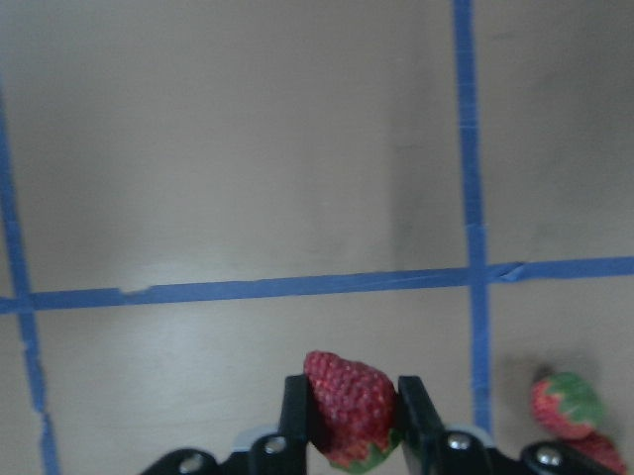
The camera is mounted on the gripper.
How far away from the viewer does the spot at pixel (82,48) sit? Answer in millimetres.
230
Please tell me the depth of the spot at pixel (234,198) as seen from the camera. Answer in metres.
0.238
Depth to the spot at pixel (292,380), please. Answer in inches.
6.1
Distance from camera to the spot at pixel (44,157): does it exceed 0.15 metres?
yes
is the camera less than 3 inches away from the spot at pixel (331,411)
no
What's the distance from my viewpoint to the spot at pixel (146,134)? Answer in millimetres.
235
